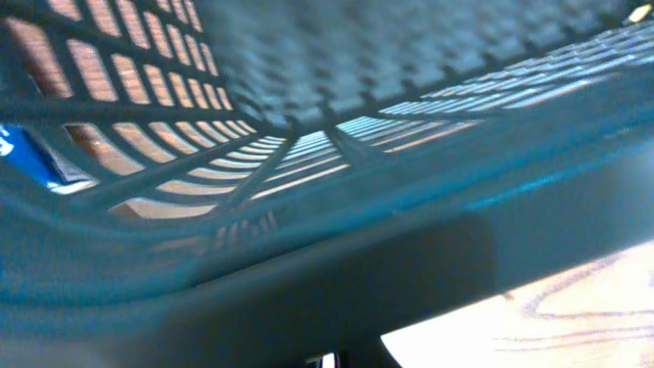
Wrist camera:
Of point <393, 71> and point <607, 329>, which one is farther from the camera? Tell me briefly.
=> From the camera's viewpoint, the farther of point <607, 329> and point <393, 71> is point <607, 329>.
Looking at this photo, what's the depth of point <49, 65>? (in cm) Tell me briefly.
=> The range from the camera to point <49, 65> is 29.3 cm.
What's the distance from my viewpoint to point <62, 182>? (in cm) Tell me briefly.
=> Point <62, 182> is at a depth of 27.1 cm.
